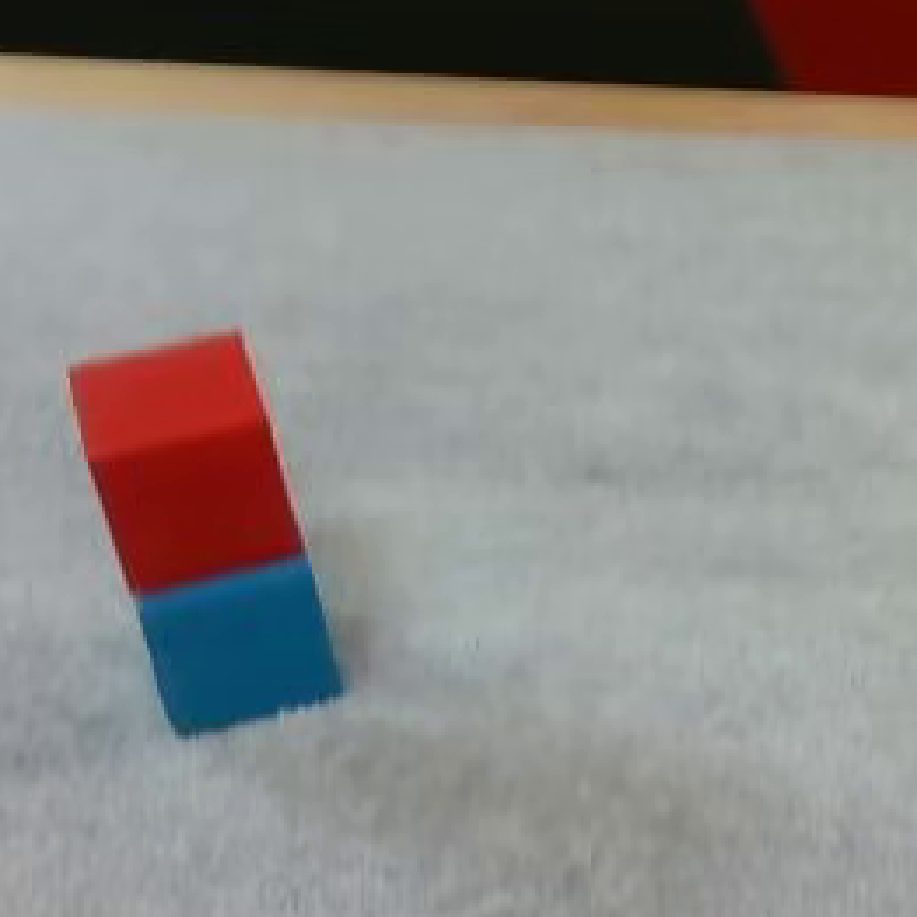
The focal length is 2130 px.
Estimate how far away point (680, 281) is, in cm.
64.8
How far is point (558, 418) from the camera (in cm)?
59.4
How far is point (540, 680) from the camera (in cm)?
51.0
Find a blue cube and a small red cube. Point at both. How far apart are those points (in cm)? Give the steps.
Blue cube: at (239, 642), depth: about 49.0 cm
Small red cube: at (180, 442), depth: about 45.9 cm
Gap across the image: about 4.4 cm
Depth gap = 49.0 - 45.9 = 3.1 cm
Distance = sqrt(gap across the image^2 + depth gap^2) = sqrt(4.4^2 + 3.1^2) = 5.4 cm
